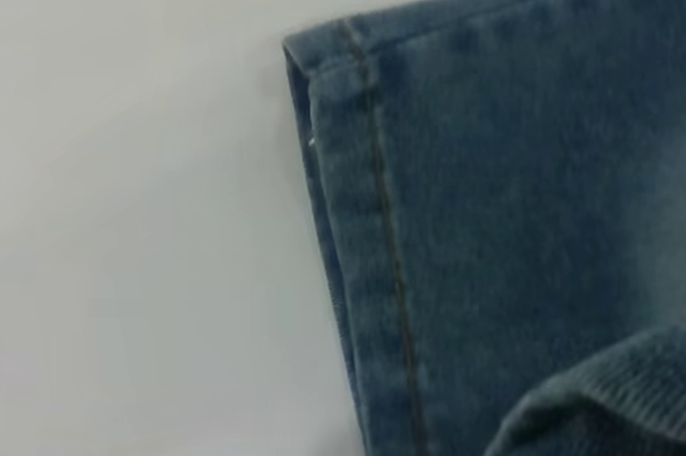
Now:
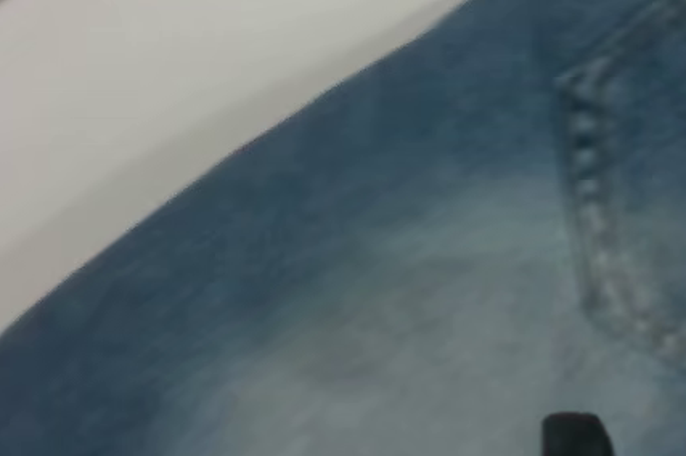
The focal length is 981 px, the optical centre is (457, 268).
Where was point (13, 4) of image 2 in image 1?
out of view
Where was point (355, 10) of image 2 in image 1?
out of view
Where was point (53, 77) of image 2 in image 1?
out of view
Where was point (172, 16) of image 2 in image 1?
out of view
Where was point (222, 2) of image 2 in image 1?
out of view
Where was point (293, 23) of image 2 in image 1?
out of view
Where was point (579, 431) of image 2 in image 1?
on the gripper
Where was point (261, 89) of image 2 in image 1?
out of view
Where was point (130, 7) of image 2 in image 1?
out of view
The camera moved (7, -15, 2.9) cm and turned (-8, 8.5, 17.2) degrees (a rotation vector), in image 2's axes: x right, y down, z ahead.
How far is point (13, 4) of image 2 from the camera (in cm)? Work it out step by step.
Same point in image 1: out of view, so can't triangulate
Estimated depth ≈ 27.1 cm
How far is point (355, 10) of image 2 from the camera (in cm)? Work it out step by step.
Same point in image 1: out of view, so can't triangulate
Estimated depth ≈ 28.0 cm
